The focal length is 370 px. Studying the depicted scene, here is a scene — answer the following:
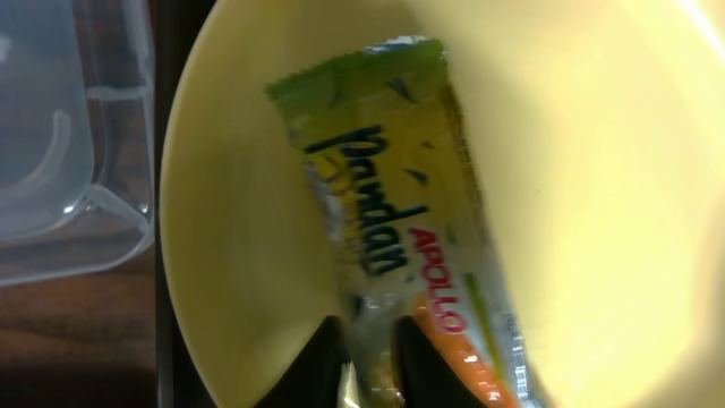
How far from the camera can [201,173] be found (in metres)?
0.100

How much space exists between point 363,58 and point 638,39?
85 mm

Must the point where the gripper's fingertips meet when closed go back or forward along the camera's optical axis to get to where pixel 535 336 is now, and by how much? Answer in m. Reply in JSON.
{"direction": "forward", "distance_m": 0.021}

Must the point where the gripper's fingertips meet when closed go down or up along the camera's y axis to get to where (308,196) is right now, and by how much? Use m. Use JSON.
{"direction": "up", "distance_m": 0.036}

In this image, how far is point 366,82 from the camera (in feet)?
0.331

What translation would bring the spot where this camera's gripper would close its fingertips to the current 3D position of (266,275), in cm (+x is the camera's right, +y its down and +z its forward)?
(-2.8, -1.3, 1.2)

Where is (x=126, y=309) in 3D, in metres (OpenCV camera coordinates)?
(-0.070, 0.031, 0.107)

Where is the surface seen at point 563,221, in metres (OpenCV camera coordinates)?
(0.063, 0.005, 0.116)

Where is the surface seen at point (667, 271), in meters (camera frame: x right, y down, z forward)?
(0.098, 0.021, 0.117)

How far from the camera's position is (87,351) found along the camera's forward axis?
0.107 metres

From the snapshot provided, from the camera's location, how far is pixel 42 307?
0.344ft

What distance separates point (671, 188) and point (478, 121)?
0.221ft

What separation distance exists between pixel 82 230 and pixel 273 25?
3.08 inches

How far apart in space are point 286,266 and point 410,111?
57mm

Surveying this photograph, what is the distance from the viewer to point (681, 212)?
0.386ft

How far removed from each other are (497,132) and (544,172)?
0.020m

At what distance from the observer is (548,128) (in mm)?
113

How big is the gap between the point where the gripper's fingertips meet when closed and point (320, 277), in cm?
2.1

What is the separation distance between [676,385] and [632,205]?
0.193 ft

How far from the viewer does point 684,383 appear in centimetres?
11.6

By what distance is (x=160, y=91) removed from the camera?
0.101m

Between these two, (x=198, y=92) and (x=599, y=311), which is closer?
(x=198, y=92)

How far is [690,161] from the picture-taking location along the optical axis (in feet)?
0.381

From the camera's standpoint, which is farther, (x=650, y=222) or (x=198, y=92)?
(x=650, y=222)
